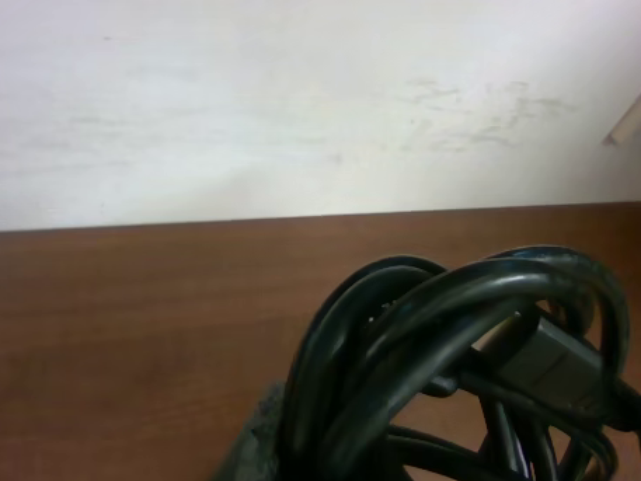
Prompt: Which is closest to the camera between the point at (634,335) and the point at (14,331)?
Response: The point at (14,331).

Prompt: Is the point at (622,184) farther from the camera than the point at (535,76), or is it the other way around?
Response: The point at (622,184).

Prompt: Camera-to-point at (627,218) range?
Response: ~78.2 cm.

